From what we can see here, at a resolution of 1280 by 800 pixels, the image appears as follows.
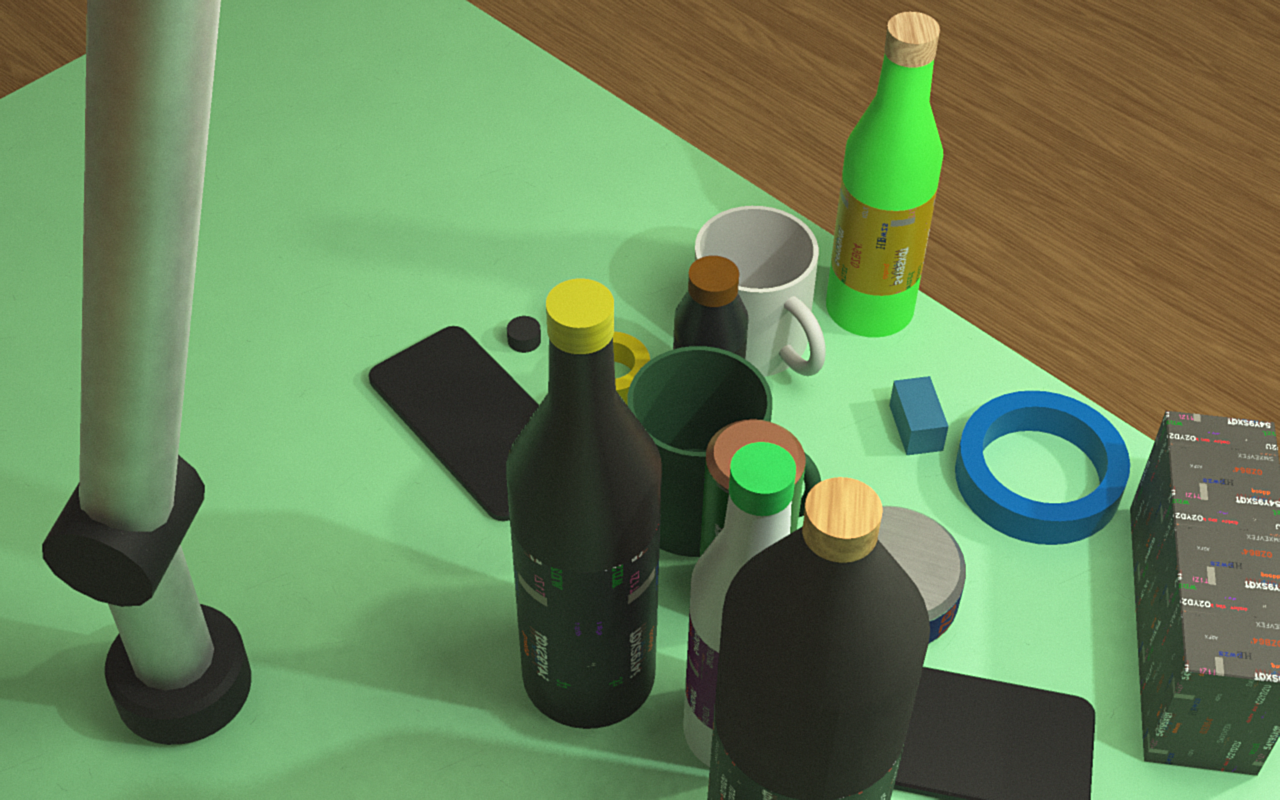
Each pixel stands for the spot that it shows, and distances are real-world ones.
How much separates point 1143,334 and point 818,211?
1.411 feet

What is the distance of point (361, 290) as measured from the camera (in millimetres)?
1190

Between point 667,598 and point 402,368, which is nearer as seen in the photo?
point 667,598

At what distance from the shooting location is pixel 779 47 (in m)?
2.446

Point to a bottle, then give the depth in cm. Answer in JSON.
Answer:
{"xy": [585, 526], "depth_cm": 83.0}

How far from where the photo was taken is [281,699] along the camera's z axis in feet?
3.220

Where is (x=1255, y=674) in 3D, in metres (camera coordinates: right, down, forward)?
(0.312, 0.139, 0.888)

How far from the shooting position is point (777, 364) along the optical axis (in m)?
1.137

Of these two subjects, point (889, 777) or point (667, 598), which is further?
point (667, 598)

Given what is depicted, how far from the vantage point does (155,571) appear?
844 millimetres

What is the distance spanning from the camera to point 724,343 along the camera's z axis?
104.6 centimetres

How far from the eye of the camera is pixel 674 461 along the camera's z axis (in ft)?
3.225

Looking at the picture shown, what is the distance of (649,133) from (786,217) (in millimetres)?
209

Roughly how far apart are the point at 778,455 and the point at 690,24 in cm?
176.6

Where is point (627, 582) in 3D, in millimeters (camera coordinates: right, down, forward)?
(-6, 91, 875)

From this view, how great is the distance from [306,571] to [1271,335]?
143.5 centimetres

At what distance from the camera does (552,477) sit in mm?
822

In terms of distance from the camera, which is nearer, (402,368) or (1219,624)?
(1219,624)
